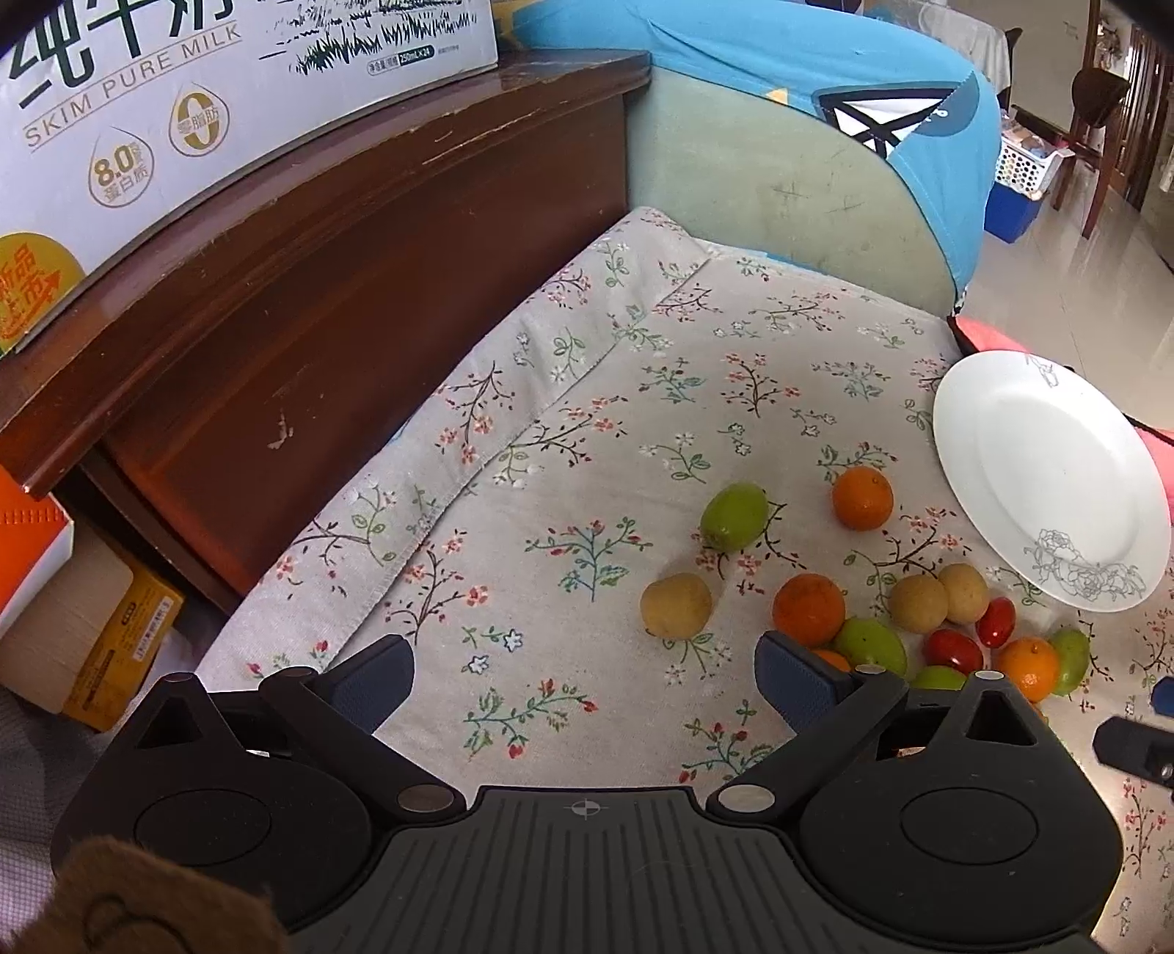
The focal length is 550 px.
Q: Would the horizontal pixel coordinate of the centre be smaller than that of the wooden headboard seen at (234, 369)?
A: no
Q: If the robot was trying to centre the orange seen at (808, 610), did its aim overshoot to the right?
A: no
